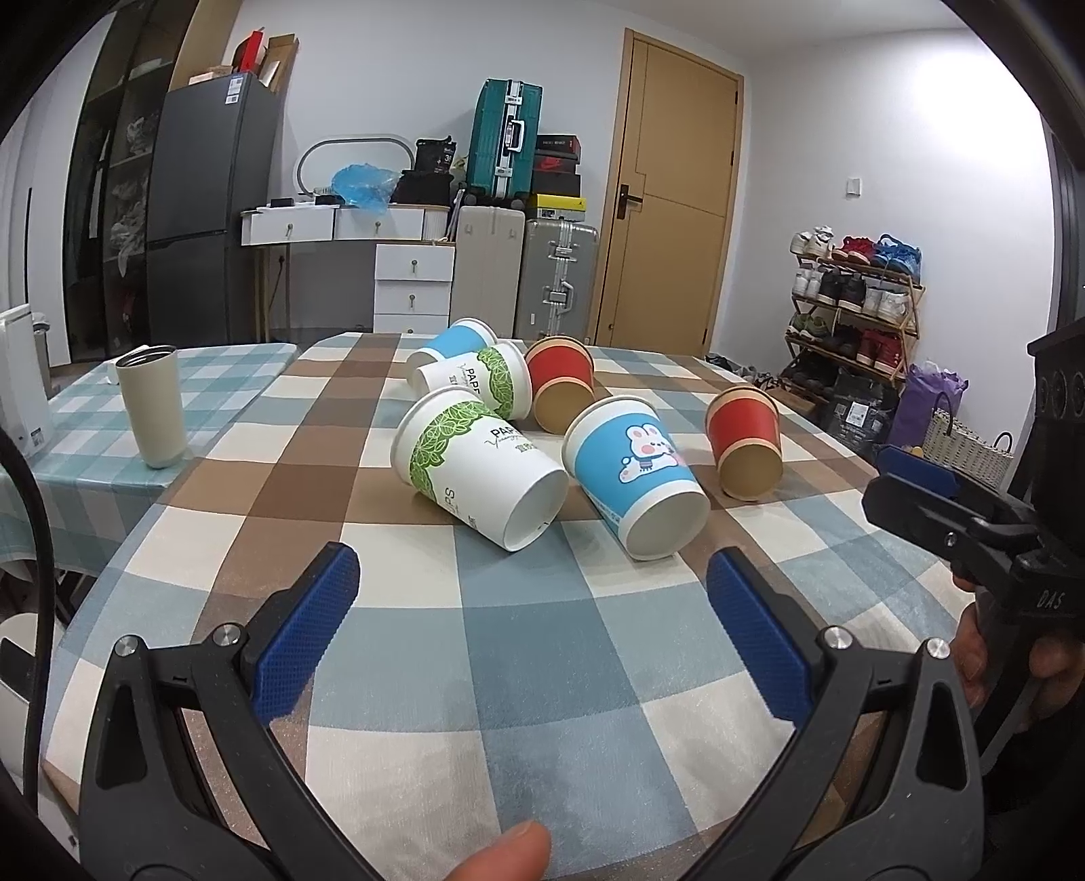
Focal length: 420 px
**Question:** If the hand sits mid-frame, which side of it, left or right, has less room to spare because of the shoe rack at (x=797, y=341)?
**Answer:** right

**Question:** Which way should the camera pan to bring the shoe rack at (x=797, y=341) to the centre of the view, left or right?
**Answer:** right

